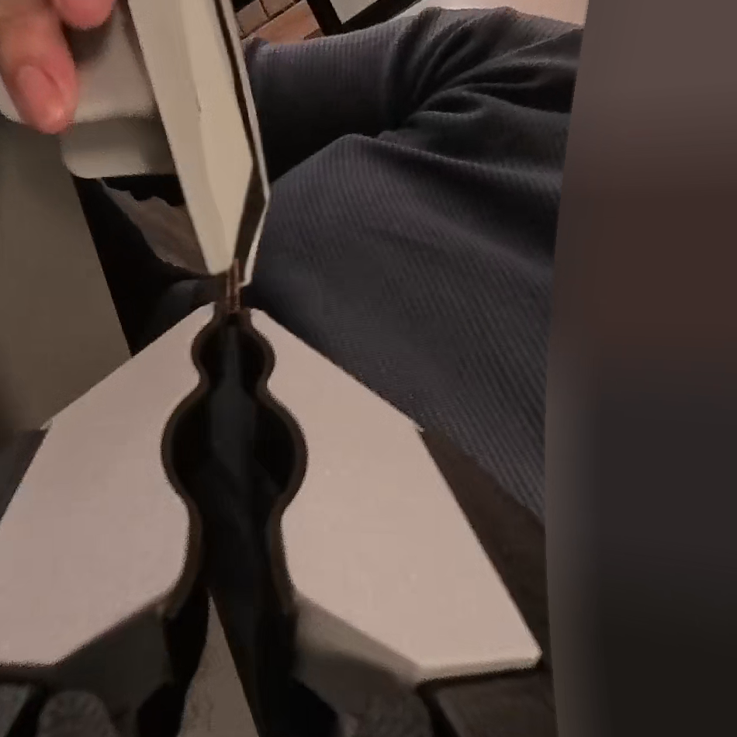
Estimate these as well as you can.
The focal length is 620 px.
- Out of the point at 95,415 and the point at 175,132, which is closer in?
- the point at 95,415
- Am I right that the point at 258,510 is closer to the camera than the point at 55,520, or not? True or false?
- false
- Using depth, how far is the point at 175,132 from the point at 297,473?
- around 8.4 centimetres
- Distance between the point at 95,415 and the point at 258,510 please
- around 18.4 centimetres
- distance from camera to the point at 269,299?
- around 30.7 centimetres
- Tell me if the point at 297,473 is beyond 20 centimetres from the camera. True or false?
- false
- If I drew a straight line from the point at 55,520 to the point at 269,299, how long would it be?
- around 24.0 centimetres
- Camera-to-point at 495,674 range?
- around 6.7 centimetres
